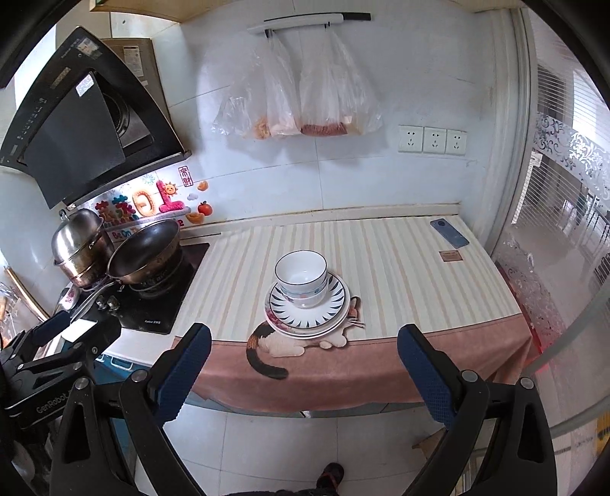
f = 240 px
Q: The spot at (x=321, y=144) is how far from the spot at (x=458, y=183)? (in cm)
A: Approximately 52.7 cm.
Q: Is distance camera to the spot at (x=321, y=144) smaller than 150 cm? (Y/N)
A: Y
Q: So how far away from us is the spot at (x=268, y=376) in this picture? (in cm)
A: 45.1 cm from the camera.
